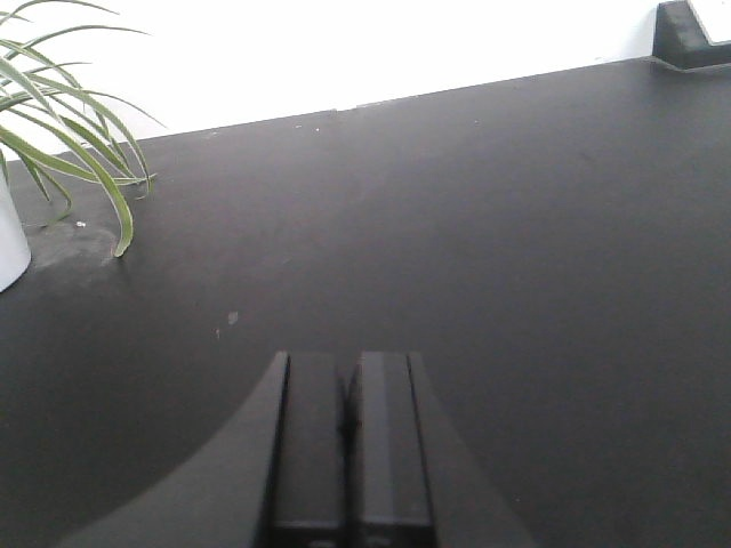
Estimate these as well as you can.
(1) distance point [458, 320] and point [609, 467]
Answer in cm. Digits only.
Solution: 12.8
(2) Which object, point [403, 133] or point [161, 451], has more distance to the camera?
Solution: point [403, 133]
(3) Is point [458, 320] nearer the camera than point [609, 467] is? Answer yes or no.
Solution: no
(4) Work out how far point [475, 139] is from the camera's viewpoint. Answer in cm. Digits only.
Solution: 63.0
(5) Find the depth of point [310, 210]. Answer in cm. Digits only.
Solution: 54.1
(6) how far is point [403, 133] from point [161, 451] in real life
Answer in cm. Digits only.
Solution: 49.1
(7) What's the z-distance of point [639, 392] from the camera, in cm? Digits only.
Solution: 28.2
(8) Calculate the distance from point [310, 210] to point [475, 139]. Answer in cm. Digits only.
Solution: 21.7
